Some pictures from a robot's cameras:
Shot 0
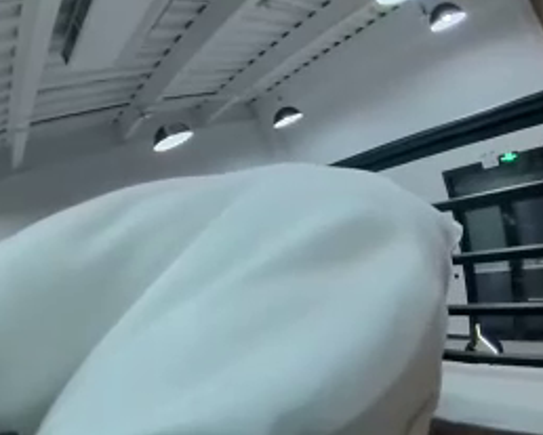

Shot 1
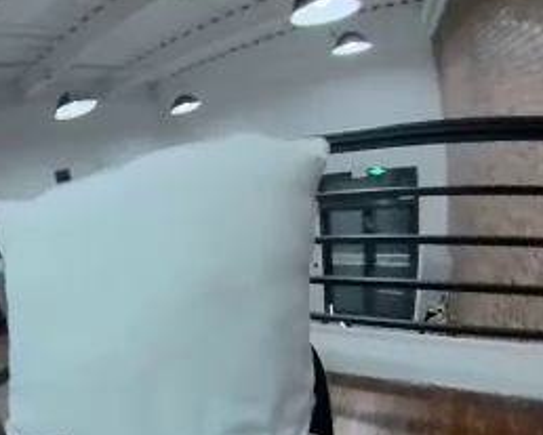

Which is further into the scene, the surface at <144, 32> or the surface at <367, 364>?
surface at <144, 32>
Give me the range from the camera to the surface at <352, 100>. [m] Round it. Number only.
5.7
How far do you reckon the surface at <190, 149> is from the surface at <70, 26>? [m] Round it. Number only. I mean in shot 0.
3.8
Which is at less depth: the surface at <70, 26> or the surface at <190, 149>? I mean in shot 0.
surface at <70, 26>
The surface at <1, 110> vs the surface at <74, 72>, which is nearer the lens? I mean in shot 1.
surface at <1, 110>
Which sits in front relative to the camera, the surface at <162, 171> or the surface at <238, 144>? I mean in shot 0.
surface at <162, 171>
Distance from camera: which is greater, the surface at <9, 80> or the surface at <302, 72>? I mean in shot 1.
surface at <302, 72>
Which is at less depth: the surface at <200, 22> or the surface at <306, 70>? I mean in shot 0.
surface at <200, 22>
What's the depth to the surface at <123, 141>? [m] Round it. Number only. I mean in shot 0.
5.0
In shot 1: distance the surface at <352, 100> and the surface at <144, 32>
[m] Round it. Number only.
3.4
